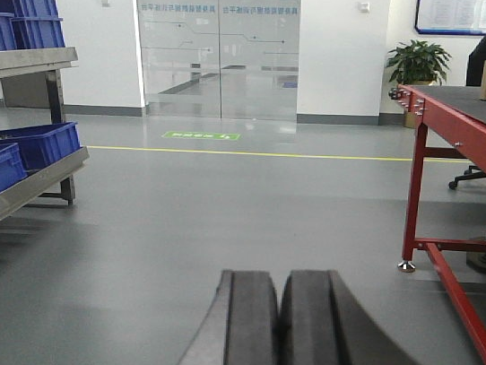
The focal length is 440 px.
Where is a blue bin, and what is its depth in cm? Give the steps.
Location: (7, 164)
Edges: (9, 143), (9, 186)
Apparent size = 186 − 143 = 43 px
Actual size ≈ 18.3 cm
Distance = focal length × actual size / apparent size = 440 × 18.3 / 43 = 187.3 cm
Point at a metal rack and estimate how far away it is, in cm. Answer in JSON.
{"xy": [45, 62], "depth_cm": 202.5}
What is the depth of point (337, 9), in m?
4.753
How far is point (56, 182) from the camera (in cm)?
212.8
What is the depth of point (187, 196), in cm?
277.6
